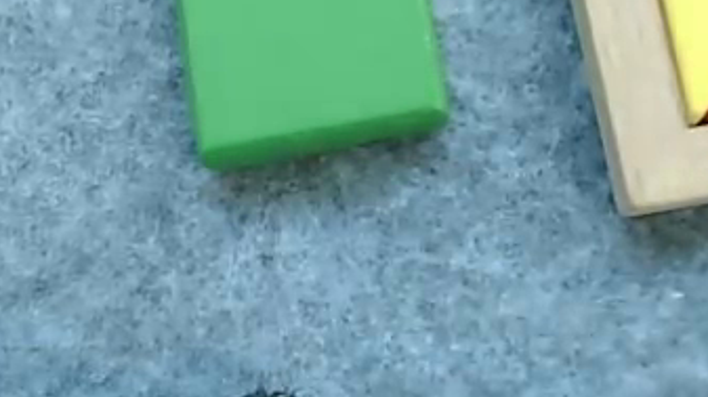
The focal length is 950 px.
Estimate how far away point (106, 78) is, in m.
0.141
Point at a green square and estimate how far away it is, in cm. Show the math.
Pixel: (311, 49)
Edges: (184, 44), (429, 2)
Size in pixels = √((429 - 184)² + (44 - 2)²) = 249 px
Real size ≈ 3.4 cm
Depth = focal length · real size / size in pixels = 950 · 3.4 / 249 = 13.0 cm
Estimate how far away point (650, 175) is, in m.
0.120
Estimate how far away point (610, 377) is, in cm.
12.8
